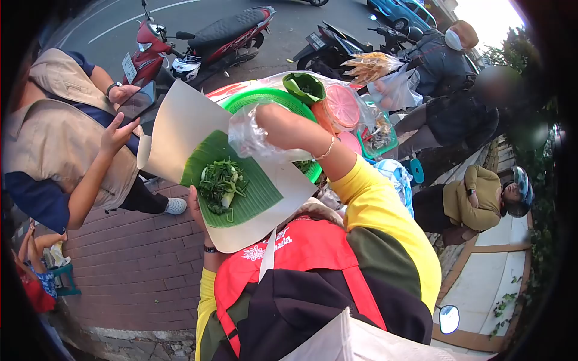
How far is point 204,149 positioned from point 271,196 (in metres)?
0.177

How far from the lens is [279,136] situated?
11.06 inches

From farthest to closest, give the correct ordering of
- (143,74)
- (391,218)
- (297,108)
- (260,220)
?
(143,74)
(297,108)
(260,220)
(391,218)

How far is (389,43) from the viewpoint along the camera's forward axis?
1.670m

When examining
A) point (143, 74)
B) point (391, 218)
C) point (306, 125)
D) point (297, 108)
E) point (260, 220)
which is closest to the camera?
point (391, 218)

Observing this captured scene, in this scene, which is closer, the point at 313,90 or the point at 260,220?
the point at 260,220

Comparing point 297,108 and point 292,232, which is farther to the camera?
point 297,108

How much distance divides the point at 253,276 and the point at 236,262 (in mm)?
41

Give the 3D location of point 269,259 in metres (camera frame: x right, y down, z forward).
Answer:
(-0.027, 0.132, 0.282)

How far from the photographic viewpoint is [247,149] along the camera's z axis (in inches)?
11.91

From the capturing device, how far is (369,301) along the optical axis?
14.9 cm

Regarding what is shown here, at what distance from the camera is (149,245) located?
109.1 cm

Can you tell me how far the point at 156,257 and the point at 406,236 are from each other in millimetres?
1580

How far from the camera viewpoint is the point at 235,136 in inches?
12.40

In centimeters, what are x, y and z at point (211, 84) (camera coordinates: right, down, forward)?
(-71.2, -91.7, 151.6)

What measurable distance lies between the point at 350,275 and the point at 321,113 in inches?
20.63

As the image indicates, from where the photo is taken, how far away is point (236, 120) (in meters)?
0.319

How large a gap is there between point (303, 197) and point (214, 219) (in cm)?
19.2

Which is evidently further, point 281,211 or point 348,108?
point 348,108

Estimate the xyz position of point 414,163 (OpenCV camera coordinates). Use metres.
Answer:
(1.217, -0.145, 1.426)

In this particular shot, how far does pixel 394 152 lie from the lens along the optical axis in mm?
984

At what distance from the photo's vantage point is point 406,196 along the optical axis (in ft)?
1.720

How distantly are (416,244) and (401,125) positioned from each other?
175.2 centimetres
